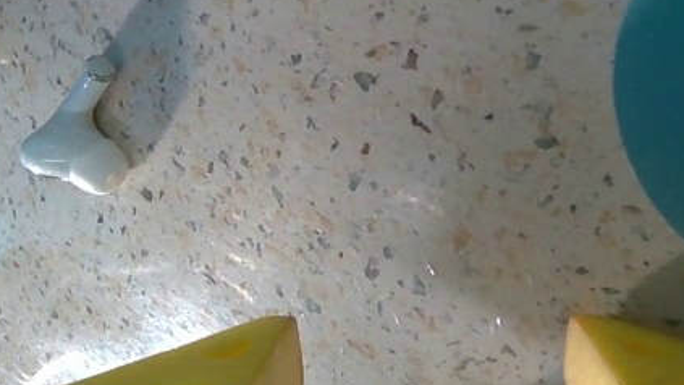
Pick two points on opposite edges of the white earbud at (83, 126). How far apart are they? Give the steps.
Actual size ~ 1.9 cm
Opposite edges: (60, 108), (126, 160)
Size in pixels = sqrt((126 - 60)**2 + (160 - 108)**2) = 84 px
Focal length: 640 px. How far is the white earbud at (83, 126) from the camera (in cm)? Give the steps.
Distance from the camera = focal length * actual size / size in pixels = 640 * 1.9 / 84 = 14.5 cm
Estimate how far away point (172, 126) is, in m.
0.133
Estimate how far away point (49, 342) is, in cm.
18.8
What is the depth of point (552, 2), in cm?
8.4
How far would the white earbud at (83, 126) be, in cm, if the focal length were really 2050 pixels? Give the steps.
Distance from the camera = focal length * actual size / size in pixels = 2050 * 1.9 / 84 = 46.4 cm
